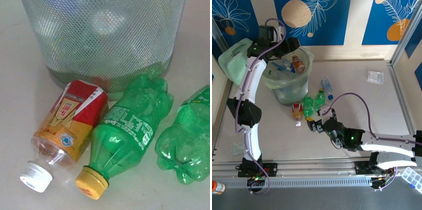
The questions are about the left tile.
Am I right that the red-labelled bottle seen at <68, 124> is wider than 80 millimetres?
A. Yes
B. No
B.
Okay, and how long is the red-labelled bottle seen at <68, 124>?
A. 72 millimetres
B. 248 millimetres
C. 134 millimetres
D. 39 millimetres
C.
How far away does the red-labelled bottle seen at <68, 124> sit from the point where this was shot?
A. 135 millimetres
B. 566 millimetres
C. 276 millimetres
D. 1157 millimetres
C.
